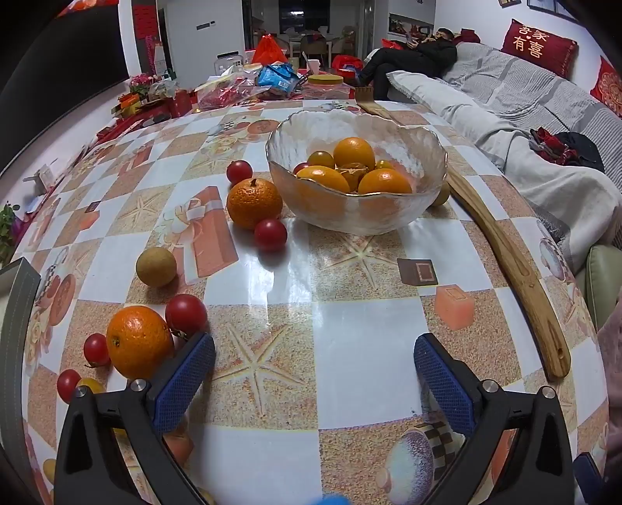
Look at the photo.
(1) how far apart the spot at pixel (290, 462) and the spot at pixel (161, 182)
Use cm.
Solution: 26 cm
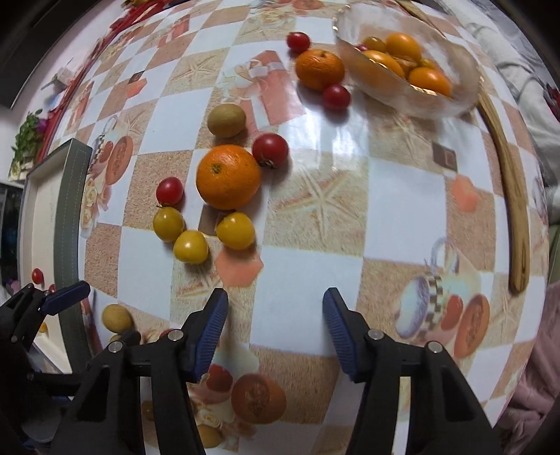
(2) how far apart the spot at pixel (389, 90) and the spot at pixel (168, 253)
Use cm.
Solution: 19 cm
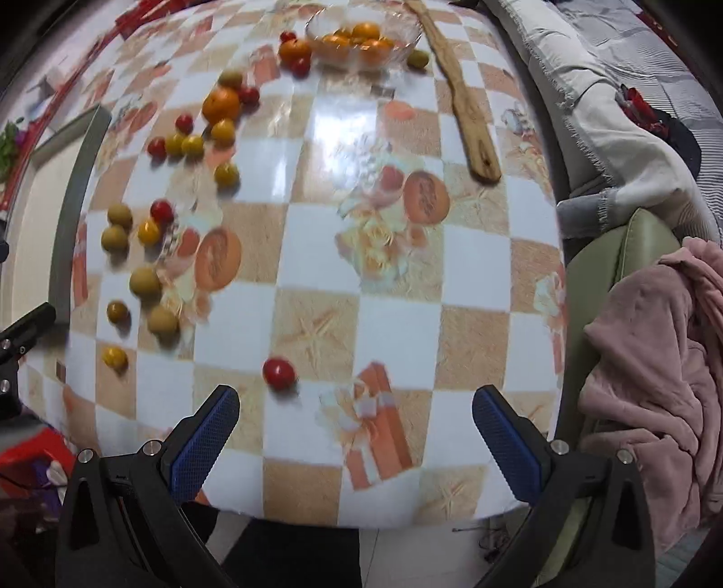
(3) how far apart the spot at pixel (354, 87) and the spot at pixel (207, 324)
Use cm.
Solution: 27 cm
